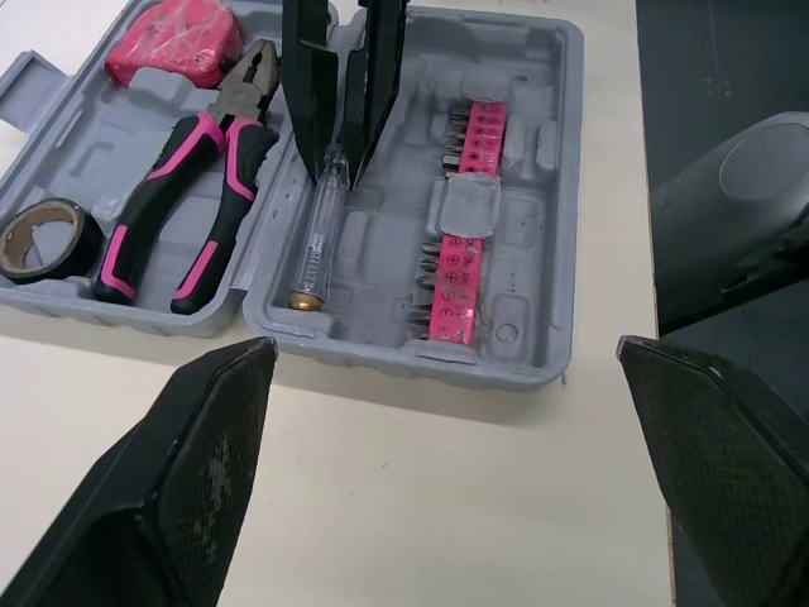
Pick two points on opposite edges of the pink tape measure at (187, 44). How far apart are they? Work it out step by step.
Real size ~ 6.4 cm
Edges: (116, 44), (242, 44)
Size in pixels = 242 - 116 = 126 px
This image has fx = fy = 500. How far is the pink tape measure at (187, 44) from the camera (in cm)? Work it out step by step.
Distance from the camera = focal length * real size / size in pixels = 500 * 6.4 / 126 = 25.4 cm
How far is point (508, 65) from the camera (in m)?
0.26
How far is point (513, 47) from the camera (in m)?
0.26
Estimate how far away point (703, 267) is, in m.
0.36
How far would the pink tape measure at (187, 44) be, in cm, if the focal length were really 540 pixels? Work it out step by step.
Distance from the camera = focal length * real size / size in pixels = 540 * 6.4 / 126 = 27.4 cm
